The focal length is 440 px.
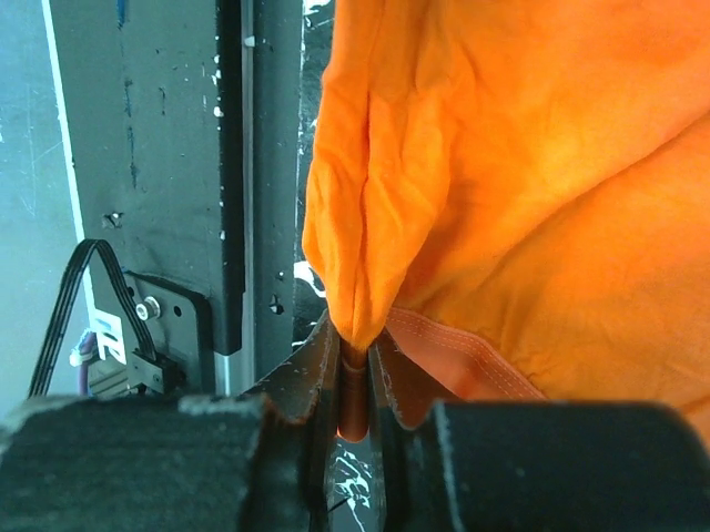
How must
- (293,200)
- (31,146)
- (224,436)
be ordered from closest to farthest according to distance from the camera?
(224,436) → (293,200) → (31,146)

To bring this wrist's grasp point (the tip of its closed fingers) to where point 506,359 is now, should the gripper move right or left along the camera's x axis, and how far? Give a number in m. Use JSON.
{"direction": "right", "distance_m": 0.048}

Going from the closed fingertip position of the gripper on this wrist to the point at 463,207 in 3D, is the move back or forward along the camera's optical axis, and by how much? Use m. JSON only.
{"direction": "back", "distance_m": 0.022}

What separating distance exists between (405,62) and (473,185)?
0.126ft

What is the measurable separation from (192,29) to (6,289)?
0.993ft

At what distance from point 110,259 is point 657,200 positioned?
0.241m

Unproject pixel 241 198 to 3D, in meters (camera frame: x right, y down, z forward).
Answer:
(-0.058, -0.035, 0.214)

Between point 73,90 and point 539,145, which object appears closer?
point 539,145

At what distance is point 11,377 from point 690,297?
1.688 feet

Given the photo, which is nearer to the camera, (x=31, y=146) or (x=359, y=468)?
(x=359, y=468)

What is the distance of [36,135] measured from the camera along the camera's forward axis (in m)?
0.268

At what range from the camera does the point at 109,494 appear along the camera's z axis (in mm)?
30

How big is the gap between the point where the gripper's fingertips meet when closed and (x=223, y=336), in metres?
0.109

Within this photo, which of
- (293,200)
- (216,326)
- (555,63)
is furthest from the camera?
(216,326)

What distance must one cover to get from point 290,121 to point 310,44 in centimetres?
4.0

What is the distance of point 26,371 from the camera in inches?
15.02

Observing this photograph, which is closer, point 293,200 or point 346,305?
point 346,305

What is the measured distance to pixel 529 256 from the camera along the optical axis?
0.416ft

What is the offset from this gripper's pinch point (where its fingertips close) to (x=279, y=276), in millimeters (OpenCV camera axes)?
(-40, -16, 76)

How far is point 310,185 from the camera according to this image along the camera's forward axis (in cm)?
11.5

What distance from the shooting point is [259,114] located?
0.204 metres

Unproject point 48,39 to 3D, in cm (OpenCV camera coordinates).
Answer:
(-17.0, -12.7, 23.5)

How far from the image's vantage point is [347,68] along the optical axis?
4.39 inches

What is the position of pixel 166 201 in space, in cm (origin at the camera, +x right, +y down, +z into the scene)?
(-9.9, -3.6, 22.2)

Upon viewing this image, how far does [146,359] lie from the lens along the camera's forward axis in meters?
0.260

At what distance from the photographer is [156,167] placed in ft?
0.719

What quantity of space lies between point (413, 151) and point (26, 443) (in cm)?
10.2
